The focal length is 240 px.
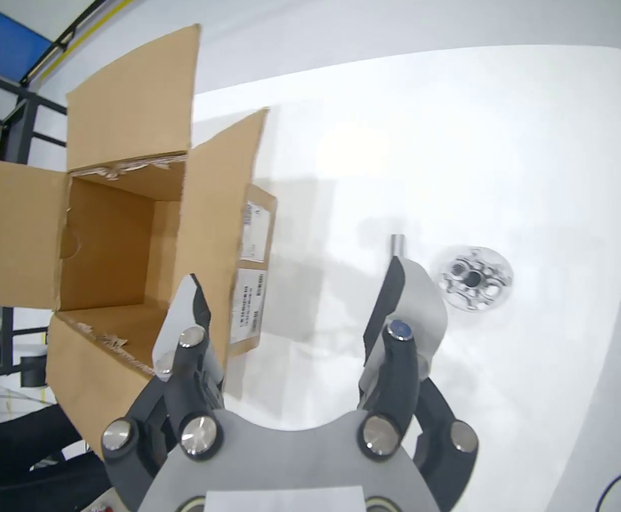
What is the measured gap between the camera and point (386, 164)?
30.3 cm

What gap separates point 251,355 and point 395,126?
0.375m

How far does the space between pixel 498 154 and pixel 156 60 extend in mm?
371

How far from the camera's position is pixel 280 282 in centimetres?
35.5

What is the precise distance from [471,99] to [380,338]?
31.9 centimetres

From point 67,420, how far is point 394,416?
1.073 meters

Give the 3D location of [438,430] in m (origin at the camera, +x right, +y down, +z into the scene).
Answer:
(0.039, 0.053, 0.072)

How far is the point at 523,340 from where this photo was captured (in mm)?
233

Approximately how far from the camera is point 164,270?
1.508 feet

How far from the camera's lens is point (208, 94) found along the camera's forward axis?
0.446m

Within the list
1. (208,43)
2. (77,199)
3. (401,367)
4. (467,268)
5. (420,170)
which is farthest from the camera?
(208,43)

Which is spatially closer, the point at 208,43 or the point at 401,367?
the point at 401,367

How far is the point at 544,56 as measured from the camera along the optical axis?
0.784ft

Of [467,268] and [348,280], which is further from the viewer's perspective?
[348,280]

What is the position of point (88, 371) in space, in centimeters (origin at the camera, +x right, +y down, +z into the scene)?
(-27.0, 14.2, 27.6)

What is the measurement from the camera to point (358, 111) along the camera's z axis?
12.72 inches

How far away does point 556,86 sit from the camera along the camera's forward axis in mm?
234

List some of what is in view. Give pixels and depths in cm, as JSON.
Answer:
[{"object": "round perforated metal disc", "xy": [474, 277], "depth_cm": 20.8}]
